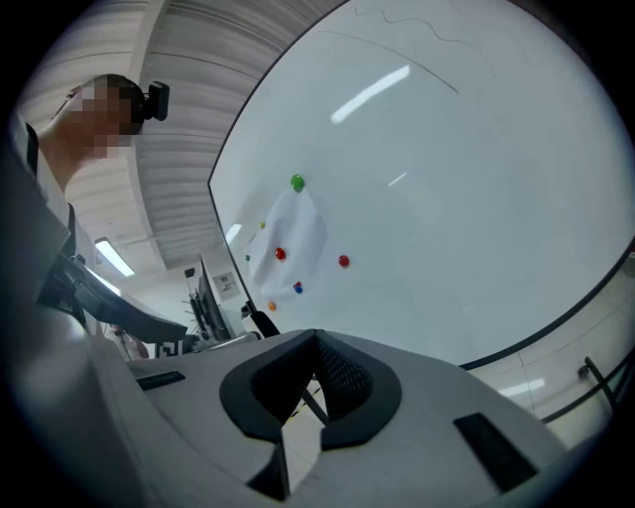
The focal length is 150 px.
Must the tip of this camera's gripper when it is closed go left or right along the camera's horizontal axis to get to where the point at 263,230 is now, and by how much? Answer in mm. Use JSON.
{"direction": "left", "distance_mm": 150}

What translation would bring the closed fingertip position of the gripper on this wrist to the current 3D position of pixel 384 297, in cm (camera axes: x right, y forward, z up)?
(14.8, 17.5, -3.8)

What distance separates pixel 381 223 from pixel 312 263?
0.185m

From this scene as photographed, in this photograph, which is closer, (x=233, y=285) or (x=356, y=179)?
(x=356, y=179)

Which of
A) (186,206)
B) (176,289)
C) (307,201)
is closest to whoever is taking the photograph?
(307,201)

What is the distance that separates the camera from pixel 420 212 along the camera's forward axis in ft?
0.718

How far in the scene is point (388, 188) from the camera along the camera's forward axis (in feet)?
0.785

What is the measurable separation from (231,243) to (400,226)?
63.0 cm

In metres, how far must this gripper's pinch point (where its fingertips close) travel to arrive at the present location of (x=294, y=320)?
0.387

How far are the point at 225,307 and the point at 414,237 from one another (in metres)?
4.067

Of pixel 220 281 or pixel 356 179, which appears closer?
pixel 356 179

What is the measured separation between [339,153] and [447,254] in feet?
0.908

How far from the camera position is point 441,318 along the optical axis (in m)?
0.224

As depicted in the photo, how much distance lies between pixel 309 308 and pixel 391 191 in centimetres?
34.4

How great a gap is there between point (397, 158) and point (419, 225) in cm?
12.3

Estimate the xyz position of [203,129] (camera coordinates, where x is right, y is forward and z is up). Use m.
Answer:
(-1.311, 1.244, 1.457)

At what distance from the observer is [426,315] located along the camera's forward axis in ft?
0.785

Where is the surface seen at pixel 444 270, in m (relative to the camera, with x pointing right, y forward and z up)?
(0.224, 0.211, -0.031)

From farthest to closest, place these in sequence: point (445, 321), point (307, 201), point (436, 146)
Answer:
1. point (307, 201)
2. point (445, 321)
3. point (436, 146)

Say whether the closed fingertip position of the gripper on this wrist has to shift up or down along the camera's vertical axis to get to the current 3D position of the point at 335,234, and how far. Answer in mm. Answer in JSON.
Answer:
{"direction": "up", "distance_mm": 90}

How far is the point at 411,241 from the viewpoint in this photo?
236 mm

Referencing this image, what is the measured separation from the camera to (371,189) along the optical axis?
257 mm

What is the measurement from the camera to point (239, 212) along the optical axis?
0.528 metres

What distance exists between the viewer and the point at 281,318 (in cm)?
48.8

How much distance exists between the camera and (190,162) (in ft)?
4.998

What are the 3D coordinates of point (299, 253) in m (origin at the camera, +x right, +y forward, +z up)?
(-0.039, 0.385, -0.004)

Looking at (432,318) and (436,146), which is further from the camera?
(432,318)
